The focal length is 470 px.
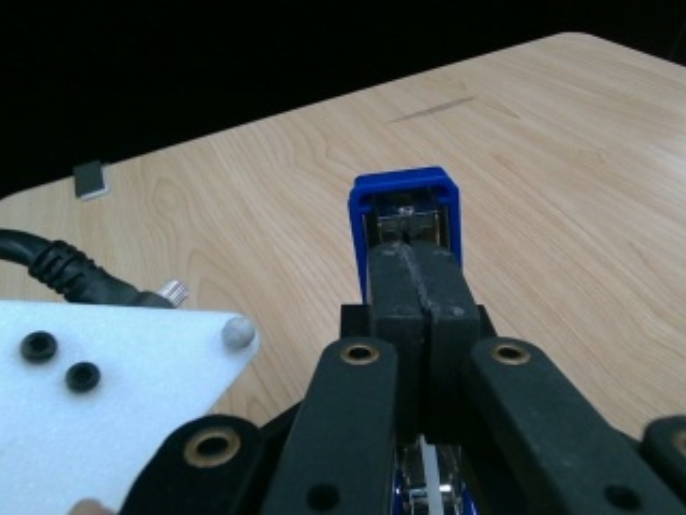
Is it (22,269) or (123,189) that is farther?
(123,189)

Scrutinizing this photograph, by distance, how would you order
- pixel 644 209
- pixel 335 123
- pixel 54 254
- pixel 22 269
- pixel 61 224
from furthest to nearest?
1. pixel 335 123
2. pixel 61 224
3. pixel 22 269
4. pixel 644 209
5. pixel 54 254

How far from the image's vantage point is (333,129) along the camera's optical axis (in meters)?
0.39

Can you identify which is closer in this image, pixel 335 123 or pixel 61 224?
pixel 61 224

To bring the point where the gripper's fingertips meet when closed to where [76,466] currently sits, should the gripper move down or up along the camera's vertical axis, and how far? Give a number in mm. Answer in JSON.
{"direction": "down", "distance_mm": 17}

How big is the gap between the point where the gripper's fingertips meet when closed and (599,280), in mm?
179

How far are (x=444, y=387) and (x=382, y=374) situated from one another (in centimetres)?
1.8

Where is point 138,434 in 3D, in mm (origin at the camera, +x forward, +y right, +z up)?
(55, -24, -20)

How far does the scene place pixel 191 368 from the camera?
64mm

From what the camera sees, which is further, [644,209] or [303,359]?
[644,209]

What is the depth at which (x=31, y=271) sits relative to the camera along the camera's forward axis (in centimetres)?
8.8

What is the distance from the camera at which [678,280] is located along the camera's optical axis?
23.6cm

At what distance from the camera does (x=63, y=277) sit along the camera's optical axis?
8.9cm

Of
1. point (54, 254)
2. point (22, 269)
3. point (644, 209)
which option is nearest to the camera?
point (54, 254)

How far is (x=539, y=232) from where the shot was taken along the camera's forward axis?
10.78 inches

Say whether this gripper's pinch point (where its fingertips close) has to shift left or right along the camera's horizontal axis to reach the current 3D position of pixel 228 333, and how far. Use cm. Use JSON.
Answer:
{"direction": "left", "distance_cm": 3.4}

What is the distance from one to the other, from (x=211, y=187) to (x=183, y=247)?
0.07 meters

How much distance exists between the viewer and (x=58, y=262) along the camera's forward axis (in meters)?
0.09

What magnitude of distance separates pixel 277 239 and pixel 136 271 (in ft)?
0.29

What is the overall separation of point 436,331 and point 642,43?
1455 millimetres

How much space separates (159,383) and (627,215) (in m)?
0.30

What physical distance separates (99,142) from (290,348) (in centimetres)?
43.8

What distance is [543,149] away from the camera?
1.116ft

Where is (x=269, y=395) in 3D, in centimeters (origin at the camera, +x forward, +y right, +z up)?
(21.5, -3.4, -6.3)

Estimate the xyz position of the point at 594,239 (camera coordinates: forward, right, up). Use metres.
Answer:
(0.265, 0.148, 0.011)

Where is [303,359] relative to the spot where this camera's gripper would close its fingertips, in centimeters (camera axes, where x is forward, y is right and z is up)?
(11.7, -3.4, -4.1)

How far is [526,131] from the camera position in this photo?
360 millimetres
